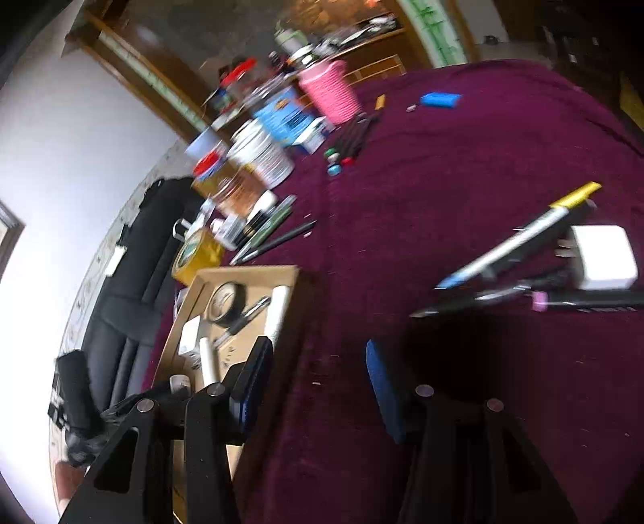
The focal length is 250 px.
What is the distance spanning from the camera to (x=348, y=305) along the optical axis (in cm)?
22.3

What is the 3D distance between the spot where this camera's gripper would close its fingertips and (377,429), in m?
0.087

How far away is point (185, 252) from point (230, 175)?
18.1 cm

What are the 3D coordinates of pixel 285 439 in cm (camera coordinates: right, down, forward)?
(-2.8, 14.2, 18.3)

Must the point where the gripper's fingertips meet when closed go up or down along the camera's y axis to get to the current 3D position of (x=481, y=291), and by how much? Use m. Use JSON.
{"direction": "up", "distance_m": 0.026}

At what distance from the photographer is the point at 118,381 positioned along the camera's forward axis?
32.20 inches

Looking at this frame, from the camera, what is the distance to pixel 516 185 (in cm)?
17.5

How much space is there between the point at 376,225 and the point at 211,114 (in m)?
1.441

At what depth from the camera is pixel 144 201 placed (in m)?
1.207

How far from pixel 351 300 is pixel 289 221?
17.6 cm

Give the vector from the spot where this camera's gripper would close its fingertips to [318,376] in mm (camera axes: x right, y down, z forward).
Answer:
(-1, 48, 73)

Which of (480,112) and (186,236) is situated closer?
(480,112)

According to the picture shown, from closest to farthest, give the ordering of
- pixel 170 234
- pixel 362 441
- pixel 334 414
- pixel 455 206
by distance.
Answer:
pixel 362 441
pixel 334 414
pixel 455 206
pixel 170 234

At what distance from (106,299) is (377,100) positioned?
1370 millimetres

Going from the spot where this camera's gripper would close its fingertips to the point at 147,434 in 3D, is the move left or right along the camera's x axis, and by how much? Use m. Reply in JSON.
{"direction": "left", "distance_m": 0.053}

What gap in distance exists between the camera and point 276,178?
1.383 ft

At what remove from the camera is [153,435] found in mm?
53

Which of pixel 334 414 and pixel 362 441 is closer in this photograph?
pixel 362 441

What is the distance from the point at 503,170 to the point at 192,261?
1.485ft

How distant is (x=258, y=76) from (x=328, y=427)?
556 millimetres

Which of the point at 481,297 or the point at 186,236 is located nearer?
the point at 481,297

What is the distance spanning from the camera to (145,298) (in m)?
1.024

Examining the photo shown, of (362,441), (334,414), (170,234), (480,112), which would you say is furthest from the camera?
(170,234)

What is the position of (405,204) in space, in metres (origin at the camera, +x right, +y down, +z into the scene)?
(0.094, -0.078, 0.245)

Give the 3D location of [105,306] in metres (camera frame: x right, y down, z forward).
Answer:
(-1.053, 0.141, 0.886)

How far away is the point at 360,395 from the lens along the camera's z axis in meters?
0.174

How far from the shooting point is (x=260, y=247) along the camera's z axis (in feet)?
1.128
